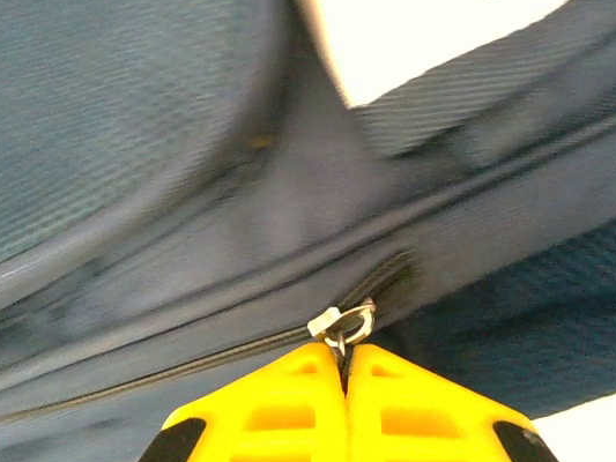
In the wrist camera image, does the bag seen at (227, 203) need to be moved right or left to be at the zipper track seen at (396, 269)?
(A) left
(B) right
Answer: B
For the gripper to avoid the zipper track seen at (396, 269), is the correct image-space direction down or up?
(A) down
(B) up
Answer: A
